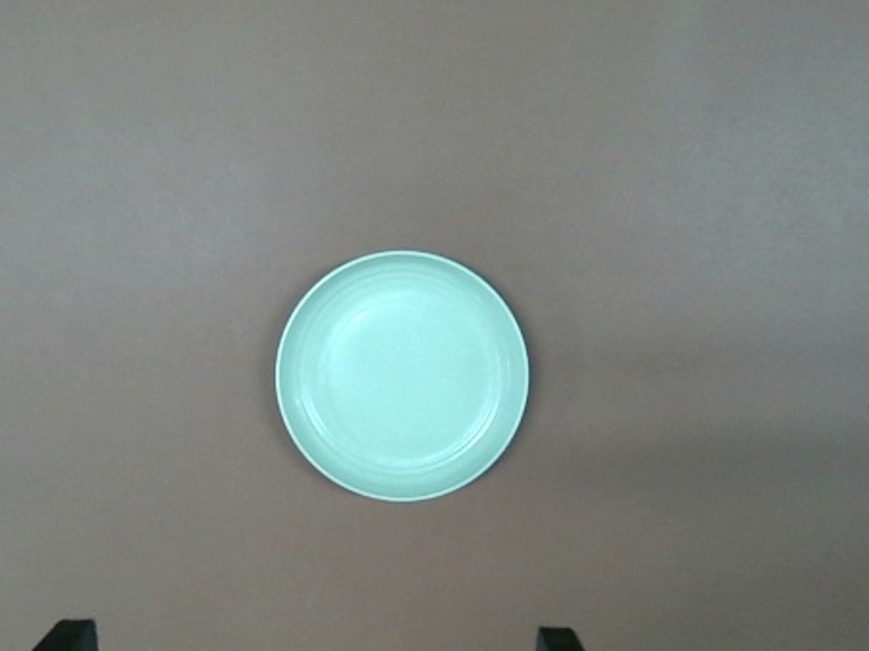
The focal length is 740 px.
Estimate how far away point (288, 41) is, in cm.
57.7
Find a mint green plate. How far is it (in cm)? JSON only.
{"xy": [402, 376], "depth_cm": 60.8}
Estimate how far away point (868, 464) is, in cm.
60.9
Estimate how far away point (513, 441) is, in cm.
61.7
